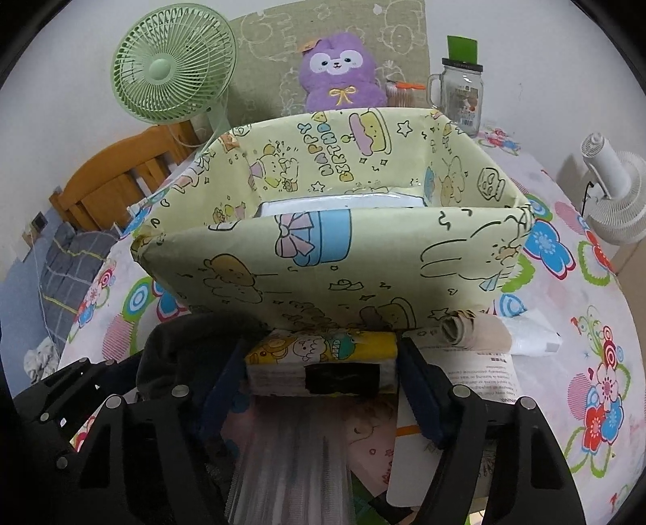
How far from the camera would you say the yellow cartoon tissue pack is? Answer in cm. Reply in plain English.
Measured from the camera, the yellow cartoon tissue pack is 10.5cm away.
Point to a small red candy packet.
This image doesn't seem to have a small red candy packet in it.
